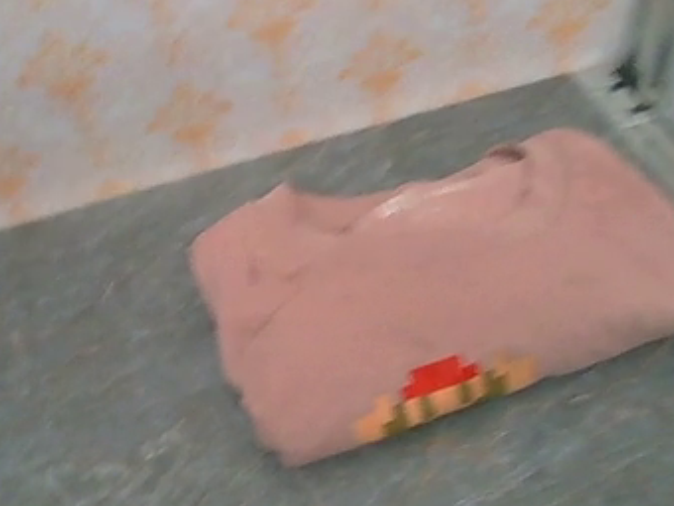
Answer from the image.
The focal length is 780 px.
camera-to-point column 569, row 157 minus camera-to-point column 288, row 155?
About -8.8 cm
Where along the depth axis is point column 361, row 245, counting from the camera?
About 45.0 cm
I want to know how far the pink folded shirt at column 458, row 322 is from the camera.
About 40.8 cm
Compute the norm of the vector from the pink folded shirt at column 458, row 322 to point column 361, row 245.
About 7.6 cm
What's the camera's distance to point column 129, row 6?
About 48.5 cm
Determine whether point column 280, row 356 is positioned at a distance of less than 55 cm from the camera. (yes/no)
Yes
